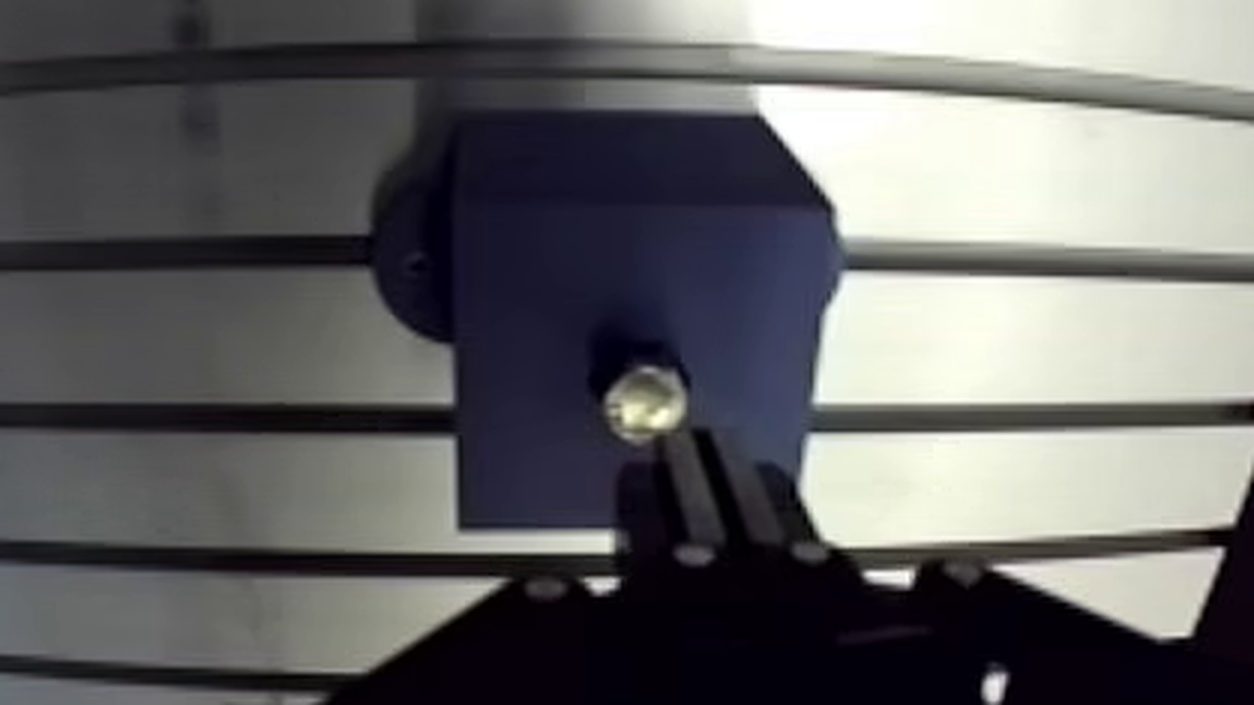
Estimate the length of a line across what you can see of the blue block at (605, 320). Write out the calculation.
True size ≈ 9.4 cm
Endpoints: (605, 112), (605, 529)
Size in pixels = 529 − 112 = 417 px
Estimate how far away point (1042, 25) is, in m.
0.26
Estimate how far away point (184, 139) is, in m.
0.28
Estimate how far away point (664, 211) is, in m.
0.22
